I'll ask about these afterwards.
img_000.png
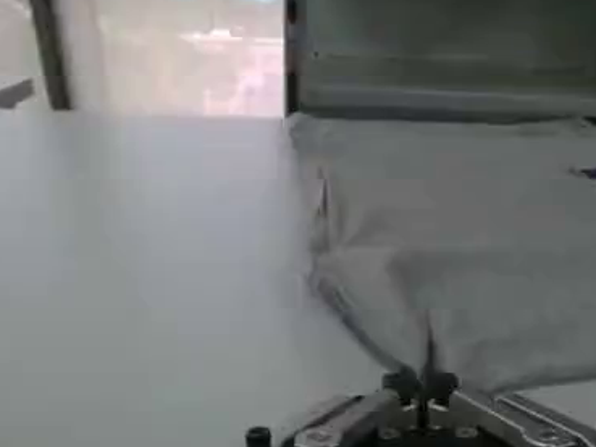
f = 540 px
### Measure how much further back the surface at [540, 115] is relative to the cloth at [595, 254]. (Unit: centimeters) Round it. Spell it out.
Eighty-seven centimetres

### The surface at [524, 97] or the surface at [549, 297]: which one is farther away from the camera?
The surface at [524, 97]

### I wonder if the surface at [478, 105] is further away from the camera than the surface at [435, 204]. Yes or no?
Yes

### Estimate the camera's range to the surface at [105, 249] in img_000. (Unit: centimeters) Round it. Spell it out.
Thirty-four centimetres

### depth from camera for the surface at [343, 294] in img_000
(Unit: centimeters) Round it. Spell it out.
Twenty-eight centimetres

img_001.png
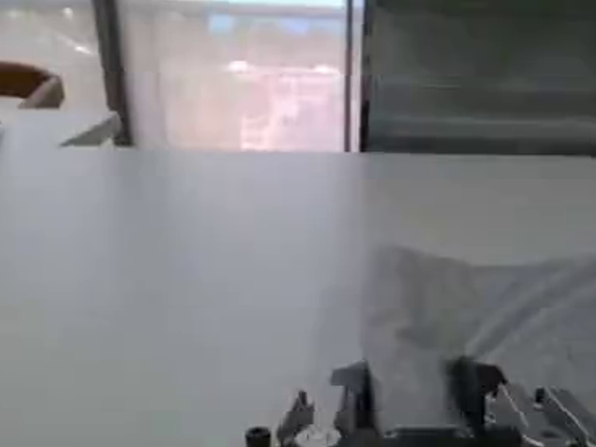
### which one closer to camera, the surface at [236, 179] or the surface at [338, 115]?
The surface at [236, 179]

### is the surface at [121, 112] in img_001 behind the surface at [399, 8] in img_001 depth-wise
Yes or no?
Yes

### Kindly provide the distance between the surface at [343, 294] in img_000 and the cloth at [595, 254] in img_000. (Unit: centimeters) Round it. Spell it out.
Eighteen centimetres

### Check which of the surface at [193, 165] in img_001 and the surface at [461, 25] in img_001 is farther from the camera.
The surface at [461, 25] in img_001

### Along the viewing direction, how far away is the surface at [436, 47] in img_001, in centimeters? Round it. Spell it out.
One hundred forty-one centimetres

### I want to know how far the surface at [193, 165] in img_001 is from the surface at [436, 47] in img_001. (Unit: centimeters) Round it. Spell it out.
One hundred eight centimetres

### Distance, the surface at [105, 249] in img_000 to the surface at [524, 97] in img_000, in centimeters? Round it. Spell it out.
One hundred seven centimetres

